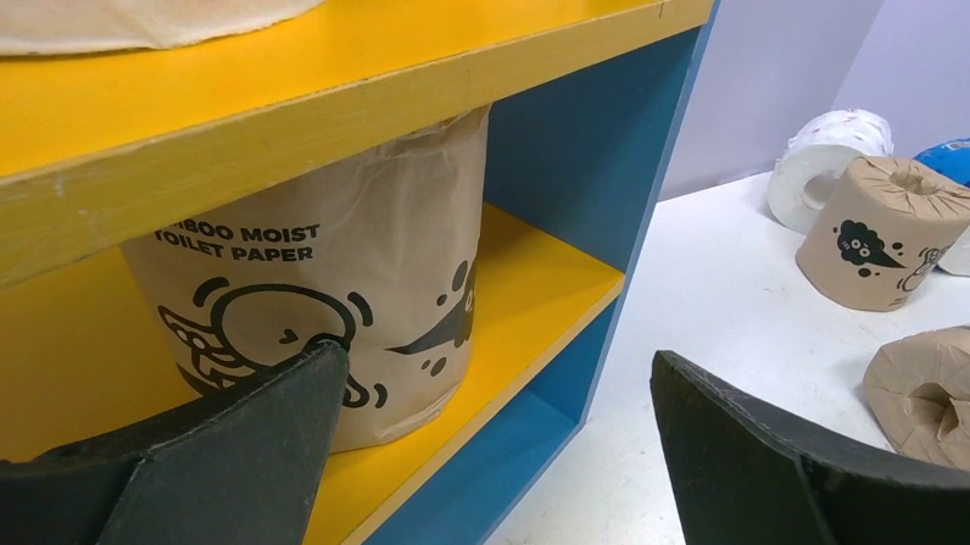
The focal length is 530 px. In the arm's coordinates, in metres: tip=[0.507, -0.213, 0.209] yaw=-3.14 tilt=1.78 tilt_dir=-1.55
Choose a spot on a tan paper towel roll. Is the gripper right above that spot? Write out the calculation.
Tan paper towel roll: at (898, 212)
Spot straight below the gripper: (482, 463)
Error right in the picture ~ 0.328 m
Error up in the picture ~ 0.277 m
Picture right, in the arm's axes = (cos(yaw), sin(yaw)) = (cos(-3.14), sin(-3.14)) = (-1.000, -0.002)
Picture up, in the arm's axes = (-sin(yaw), cos(yaw)) = (0.002, -1.000)
Move = error right * picture right + error up * picture up = 0.328 * (-1.000, -0.002) + 0.277 * (0.002, -1.000) = (-0.327, -0.278) m
Goal = tip + move = (0.507, -0.213) + (-0.327, -0.278) = (0.180, -0.491) m
Distance to move = sqrt((-0.327)**2 + (-0.278)**2) = 0.429 m
Lined up (within 0.02 m)? 0.429 >= 0.02, so no
